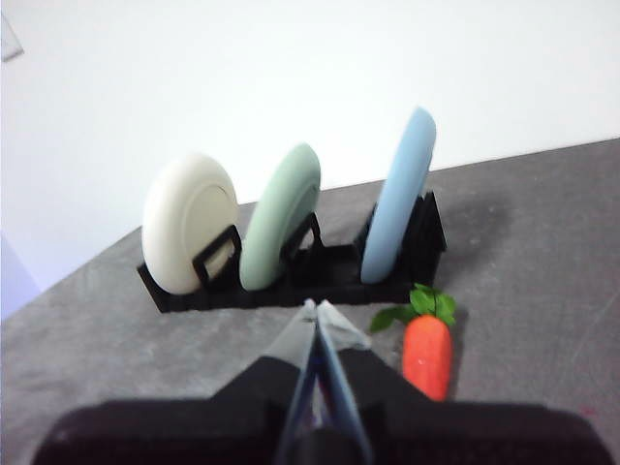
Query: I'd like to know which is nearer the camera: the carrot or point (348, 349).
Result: Depth-wise, of the carrot and point (348, 349), the nearer is point (348, 349).
